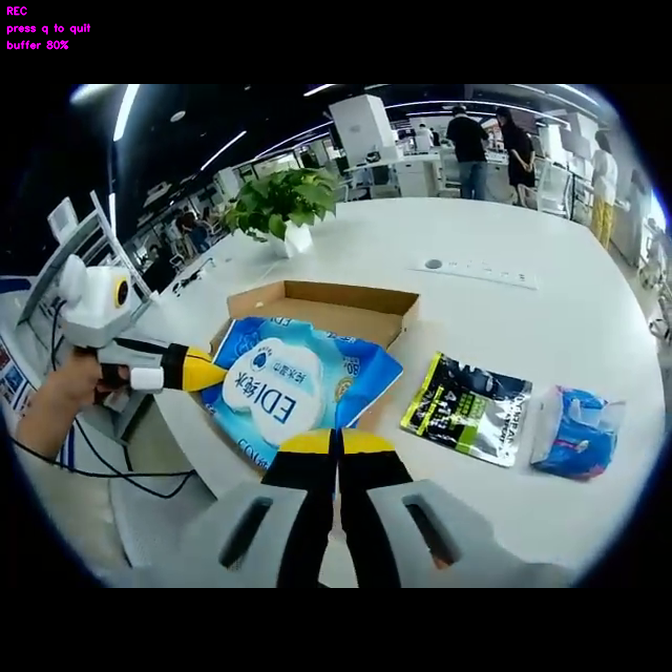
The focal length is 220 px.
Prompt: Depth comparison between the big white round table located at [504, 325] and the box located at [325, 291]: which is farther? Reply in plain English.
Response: Looks like the box.

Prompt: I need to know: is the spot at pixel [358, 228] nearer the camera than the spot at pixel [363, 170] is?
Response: yes

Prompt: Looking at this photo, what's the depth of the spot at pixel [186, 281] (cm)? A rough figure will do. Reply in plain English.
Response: Estimated at 102 centimetres.

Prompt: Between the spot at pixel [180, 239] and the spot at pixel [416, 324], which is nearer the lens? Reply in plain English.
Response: The spot at pixel [416, 324] is the nearer one.

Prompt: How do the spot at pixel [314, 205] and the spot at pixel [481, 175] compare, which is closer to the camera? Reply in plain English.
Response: The spot at pixel [314, 205] is the nearer one.

